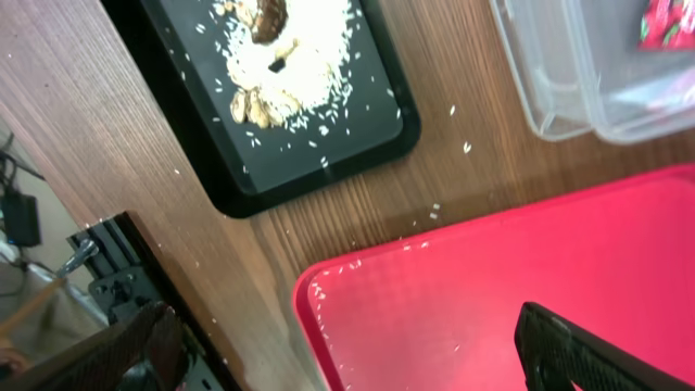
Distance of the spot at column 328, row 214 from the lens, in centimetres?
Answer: 34.3
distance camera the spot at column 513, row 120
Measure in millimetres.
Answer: 306
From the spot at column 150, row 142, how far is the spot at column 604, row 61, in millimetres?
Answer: 403
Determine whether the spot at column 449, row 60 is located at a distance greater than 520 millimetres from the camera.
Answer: No.
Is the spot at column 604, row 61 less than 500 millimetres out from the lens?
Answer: Yes.
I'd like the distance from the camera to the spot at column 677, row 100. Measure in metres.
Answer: 0.218
